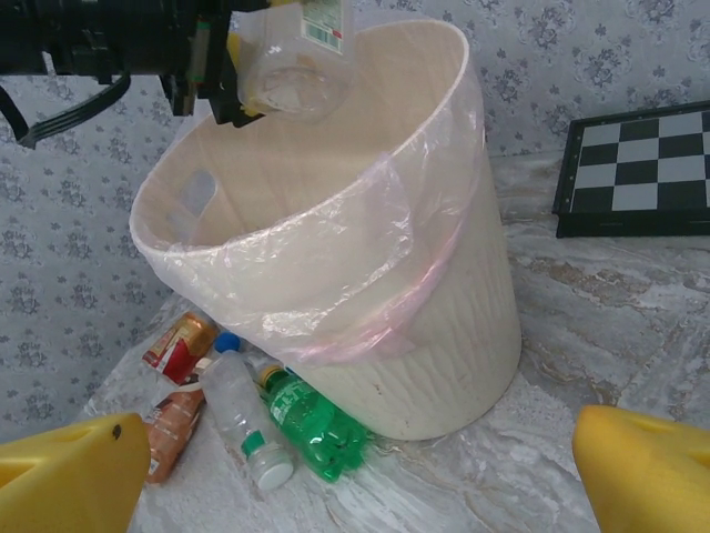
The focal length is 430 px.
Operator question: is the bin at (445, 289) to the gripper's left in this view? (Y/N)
N

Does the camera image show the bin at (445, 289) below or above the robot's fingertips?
In the camera image, the bin at (445, 289) is above the robot's fingertips.

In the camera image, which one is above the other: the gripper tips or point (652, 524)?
The gripper tips appear above point (652, 524) in the camera image.

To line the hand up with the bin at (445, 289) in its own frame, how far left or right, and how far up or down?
It's 0.057 m to the right and 0.061 m down.

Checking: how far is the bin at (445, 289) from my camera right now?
I'd estimate 0.281 m.

